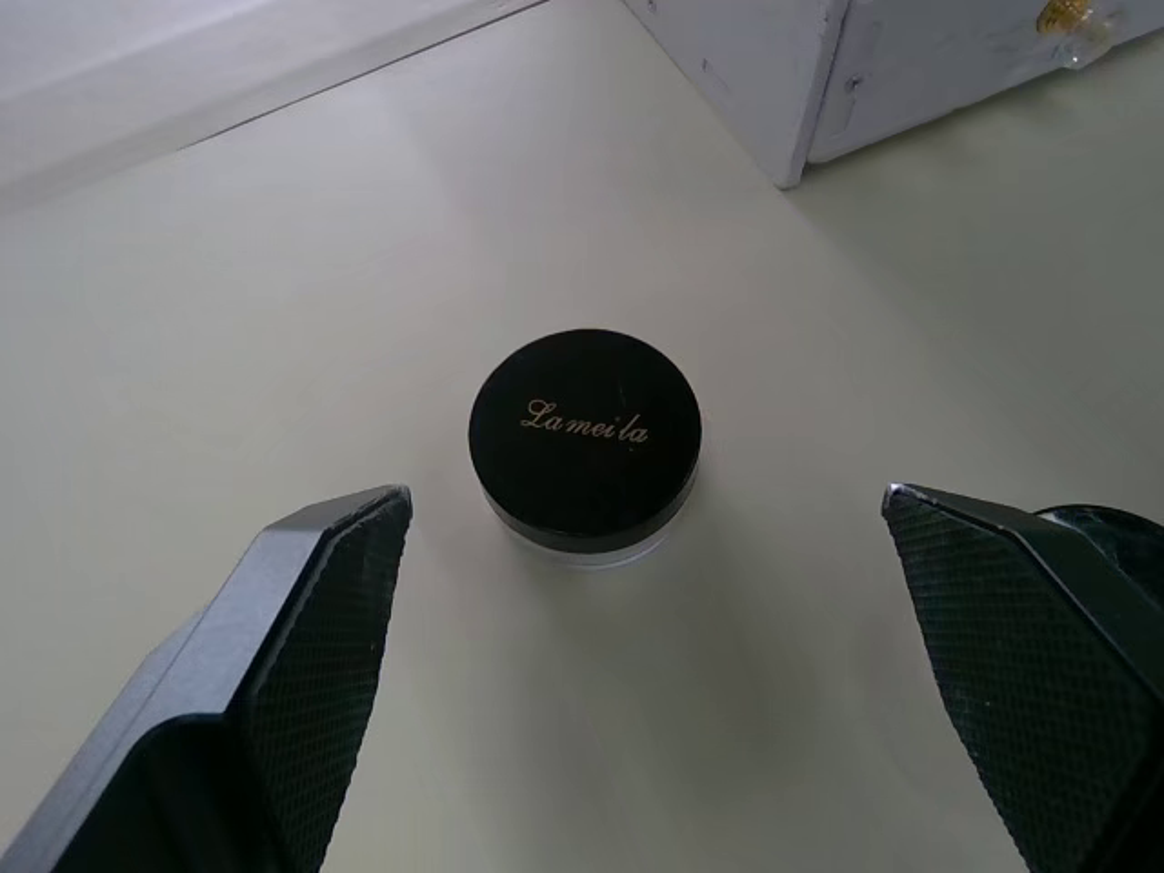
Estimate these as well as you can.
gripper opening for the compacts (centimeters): 5.0
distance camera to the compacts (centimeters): 15.3
